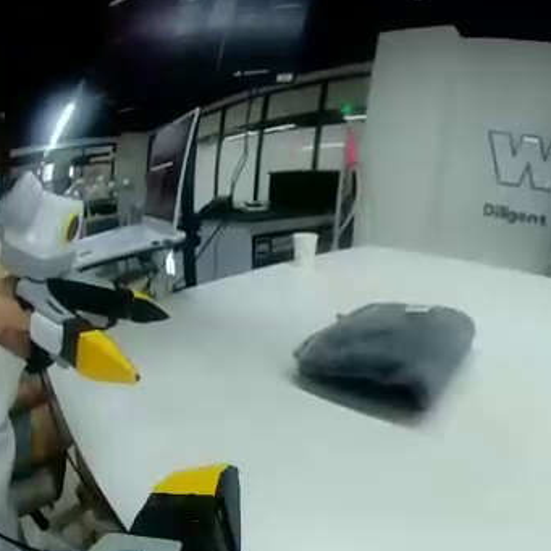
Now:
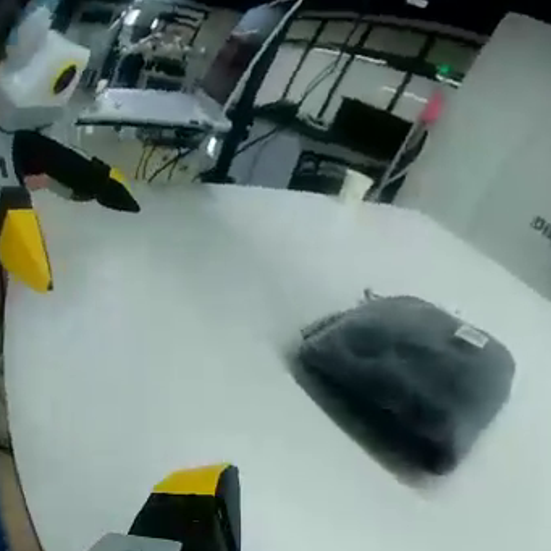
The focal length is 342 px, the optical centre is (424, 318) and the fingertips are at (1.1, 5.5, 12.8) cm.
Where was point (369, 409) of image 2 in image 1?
[356, 384]
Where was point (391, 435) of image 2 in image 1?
[381, 395]
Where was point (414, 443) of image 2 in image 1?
[393, 392]
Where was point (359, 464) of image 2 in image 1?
[357, 425]
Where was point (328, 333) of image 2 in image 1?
[311, 346]
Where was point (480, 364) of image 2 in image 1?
[435, 325]
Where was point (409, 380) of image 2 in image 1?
[376, 352]
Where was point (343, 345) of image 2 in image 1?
[322, 348]
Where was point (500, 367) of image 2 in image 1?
[454, 322]
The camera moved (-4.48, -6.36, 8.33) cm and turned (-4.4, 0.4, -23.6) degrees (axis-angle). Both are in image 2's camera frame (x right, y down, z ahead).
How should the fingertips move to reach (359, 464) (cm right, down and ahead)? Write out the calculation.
Match in image 1: (357, 425)
Lens distortion: too large to triangulate
Depth ≈ 23.4 cm
Right of the camera ≈ -4.8 cm
Down from the camera ≈ 10.8 cm
Offset = (right, down, depth) - fingertips = (-4.8, 10.8, 23.4) - (1.1, 5.5, 12.8) = (-5.9, 5.3, 10.6) cm
Between the fingers? no
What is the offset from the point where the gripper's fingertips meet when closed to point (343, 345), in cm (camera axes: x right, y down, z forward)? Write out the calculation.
Match in image 1: (322, 348)
Lens distortion: small
Corrected for the turn = (322, 348) rotated by (4.4, -0.4, 23.6) degrees = (321, 279)
Disparity in y = 279 - 345 = -66 px
Pixels from centre = 279 - 318 = -39 px
Depth = (focal length × move down - pixels from centre × move ahead) / disparity = (342 × (-6.36) - (-39) × 8.33) / (-66) = (-2175.12 - (-324.87)) / (-66) = -1850.25 / (-66) = 28.0 cm
Right of the camera ≈ -6.9 cm
Down from the camera ≈ 2.2 cm
Offset = (right, down, depth) - fingertips = (-6.9, 2.2, 28.0) - (1.1, 5.5, 12.8) = (-8.0, -3.3, 15.2) cm
Between the fingers? no
